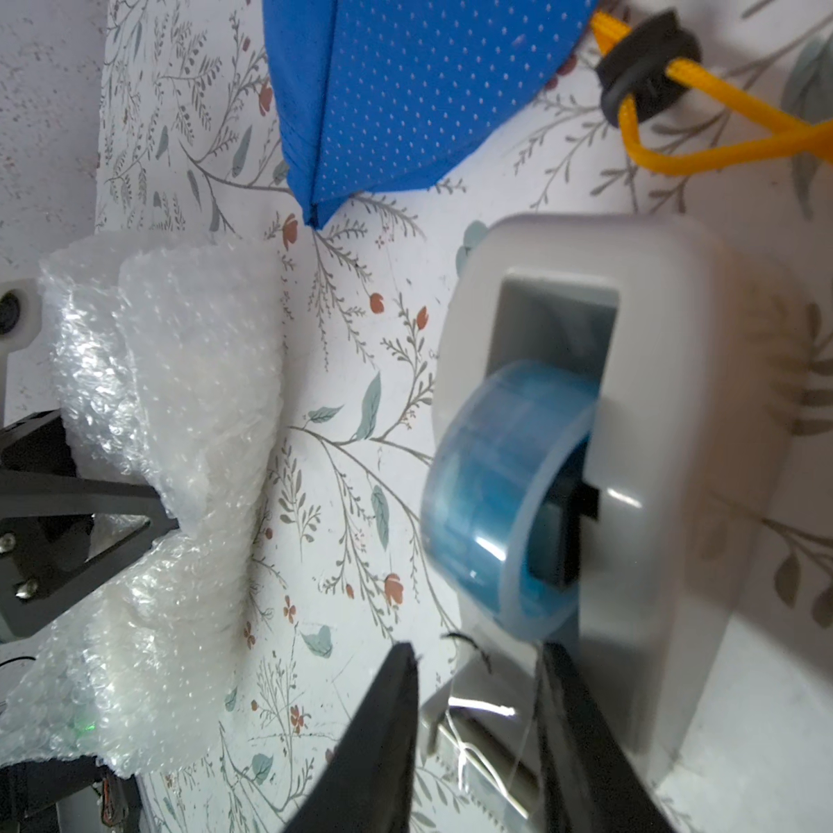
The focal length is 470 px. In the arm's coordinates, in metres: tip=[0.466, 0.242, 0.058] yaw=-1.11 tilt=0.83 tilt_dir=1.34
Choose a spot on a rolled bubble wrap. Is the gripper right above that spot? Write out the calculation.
Rolled bubble wrap: at (176, 404)
Going straight down, the gripper lands at: (517, 650)
Offset right in the image ≈ -0.132 m
Offset up in the image ≈ 0.053 m
Image right, in the arm's axes = (cos(yaw), sin(yaw)) = (cos(-1.11), sin(-1.11)) = (0.445, -0.896)
Image up, in the arm's axes = (-sin(yaw), cos(yaw)) = (0.896, 0.445)
Move = offset right × image right + offset up × image up = -0.132 × (0.445, -0.896) + 0.053 × (0.896, 0.445) = (-0.011, 0.142) m
New position = tip + move = (0.466, 0.242) + (-0.011, 0.142) = (0.455, 0.384) m
Distance to move = √((-0.011)² + 0.142²) = 0.142 m
Lined up (within 0.02 m)? 0.142 ≥ 0.02, so no
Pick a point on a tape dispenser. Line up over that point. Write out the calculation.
Tape dispenser: at (645, 433)
Going straight down, the gripper lands at: (517, 650)
Offset right in the image ≈ 0.037 m
Offset up in the image ≈ 0.047 m
Image right, in the arm's axes = (cos(yaw), sin(yaw)) = (cos(-1.11), sin(-1.11)) = (0.445, -0.896)
Image up, in the arm's axes = (-sin(yaw), cos(yaw)) = (0.896, 0.445)
Move = offset right × image right + offset up × image up = 0.037 × (0.445, -0.896) + 0.047 × (0.896, 0.445) = (0.059, -0.012) m
New position = tip + move = (0.466, 0.242) + (0.059, -0.012) = (0.525, 0.230) m
Distance to move = √(0.059² + (-0.012)²) = 0.060 m
Lined up already (within 0.02 m)? 0.060 ≥ 0.02, so no
